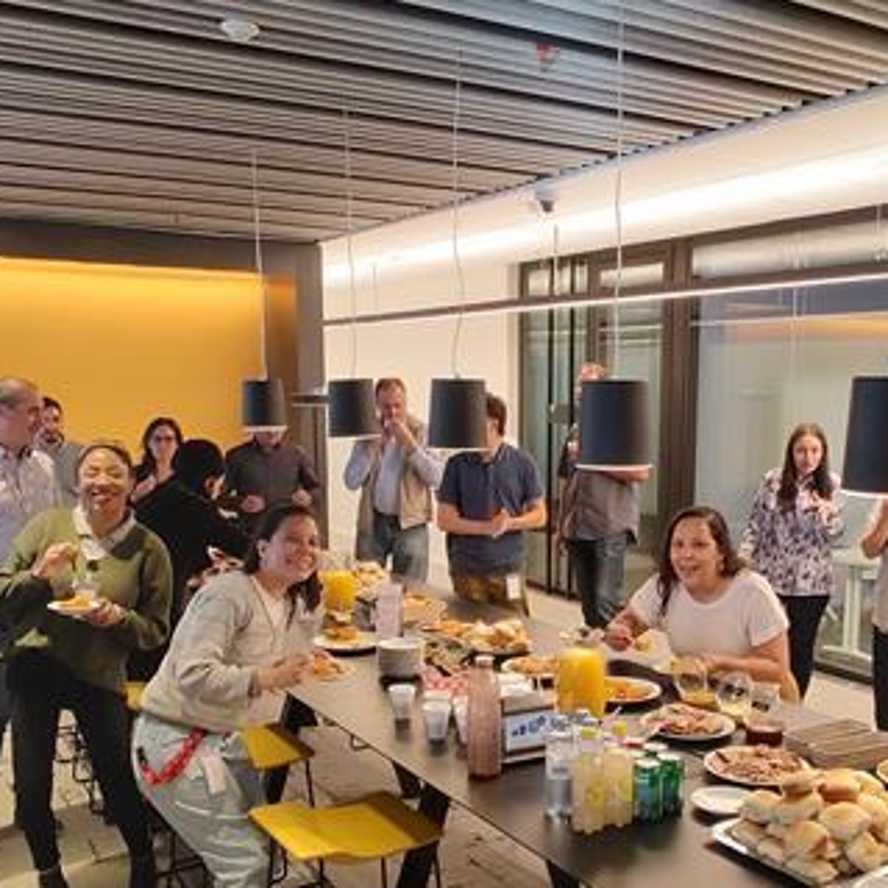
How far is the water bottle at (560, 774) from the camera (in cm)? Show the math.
Endpoints: (563, 715), (554, 819)
Physical span: about 25.3 cm
Apparent span = sqrt((563 - 554)^2 + (819 - 715)^2) = 104 px
Focal length: about 1020 px
Depth = focal length * physical span / apparent span = 1020 * 25.3 / 104 = 248.1 cm
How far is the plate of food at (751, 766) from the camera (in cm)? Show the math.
Endpoints: (702, 764), (812, 768)
Physical span: about 28.8 cm
Apparent span = sqrt((812 - 702)^2 + (768 - 764)^2) = 110 px
Depth = focal length * physical span / apparent span = 1020 * 28.8 / 110 = 267.1 cm
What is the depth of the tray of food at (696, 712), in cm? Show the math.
Endpoints: (644, 722), (737, 722)
Physical span: about 27.0 cm
Apparent span = 737 - 644 = 93 px
Depth = focal length * physical span / apparent span = 1020 * 27.0 / 93 = 296.1 cm
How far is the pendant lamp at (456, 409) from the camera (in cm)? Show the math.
Endpoints: (455, 377), (455, 451)
Physical span: about 34.0 cm
Apparent span = 451 - 377 = 74 px
Depth = focal length * physical span / apparent span = 1020 * 34.0 / 74 = 468.6 cm
